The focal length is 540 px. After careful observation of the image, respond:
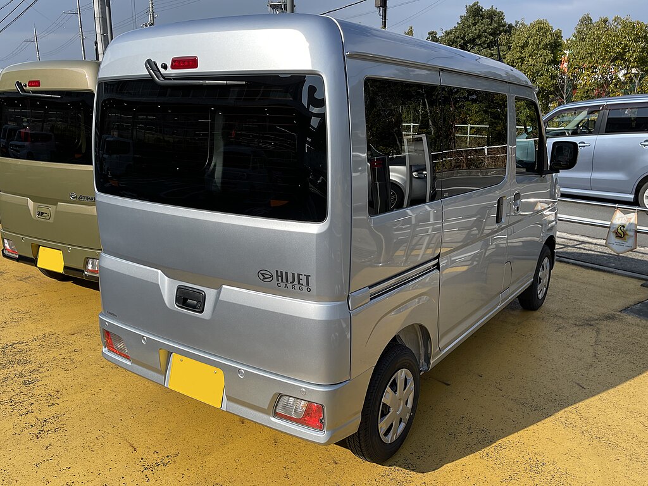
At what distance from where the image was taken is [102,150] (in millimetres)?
2936

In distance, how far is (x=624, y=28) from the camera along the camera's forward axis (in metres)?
21.9

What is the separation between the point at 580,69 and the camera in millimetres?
24453

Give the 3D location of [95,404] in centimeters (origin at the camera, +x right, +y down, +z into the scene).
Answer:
(-141, 99, 333)

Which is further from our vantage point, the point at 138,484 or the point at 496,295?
the point at 496,295

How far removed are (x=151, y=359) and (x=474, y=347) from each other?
2572 mm

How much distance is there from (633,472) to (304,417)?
1.79 meters

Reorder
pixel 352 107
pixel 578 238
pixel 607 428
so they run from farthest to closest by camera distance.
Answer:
pixel 578 238
pixel 607 428
pixel 352 107

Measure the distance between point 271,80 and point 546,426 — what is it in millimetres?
2519

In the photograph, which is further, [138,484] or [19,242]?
[19,242]

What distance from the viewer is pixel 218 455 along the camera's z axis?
2852 millimetres

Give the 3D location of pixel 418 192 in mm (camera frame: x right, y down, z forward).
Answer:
(477, -257, 2732)

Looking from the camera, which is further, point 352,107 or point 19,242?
point 19,242

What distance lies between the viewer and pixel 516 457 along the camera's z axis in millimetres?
2895

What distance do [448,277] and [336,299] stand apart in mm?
1142

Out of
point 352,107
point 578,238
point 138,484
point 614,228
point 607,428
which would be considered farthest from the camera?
point 578,238

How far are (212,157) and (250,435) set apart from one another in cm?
159

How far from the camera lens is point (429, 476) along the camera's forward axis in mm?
2729

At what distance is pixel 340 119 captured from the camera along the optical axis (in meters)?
2.12

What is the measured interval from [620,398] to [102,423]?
10.6 feet

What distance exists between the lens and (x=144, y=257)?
108 inches

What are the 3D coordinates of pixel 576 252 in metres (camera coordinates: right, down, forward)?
(3.25, 0.12, 6.98)

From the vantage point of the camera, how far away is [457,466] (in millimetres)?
2809
